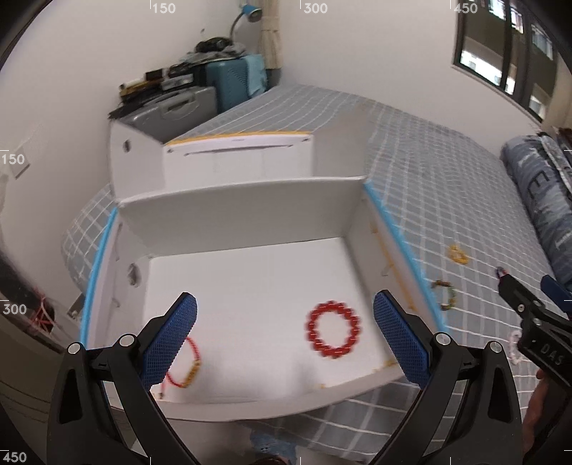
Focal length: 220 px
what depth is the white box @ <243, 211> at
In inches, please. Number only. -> 11.0
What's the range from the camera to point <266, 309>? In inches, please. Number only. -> 10.8
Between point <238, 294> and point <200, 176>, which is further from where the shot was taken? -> point <200, 176>
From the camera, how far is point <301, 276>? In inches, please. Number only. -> 12.2
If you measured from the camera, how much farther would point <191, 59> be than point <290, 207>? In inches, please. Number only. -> 15.9
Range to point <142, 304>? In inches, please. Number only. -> 10.0
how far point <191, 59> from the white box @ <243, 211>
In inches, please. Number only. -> 37.2
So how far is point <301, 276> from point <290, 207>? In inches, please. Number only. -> 3.9
